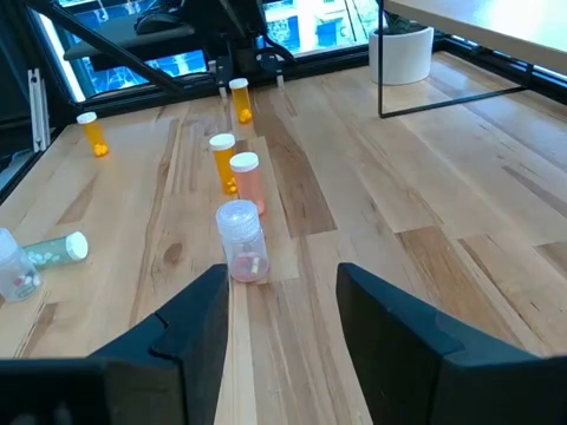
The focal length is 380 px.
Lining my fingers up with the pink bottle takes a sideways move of 2.0cm to the left.
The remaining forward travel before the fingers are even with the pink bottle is 24.4cm.
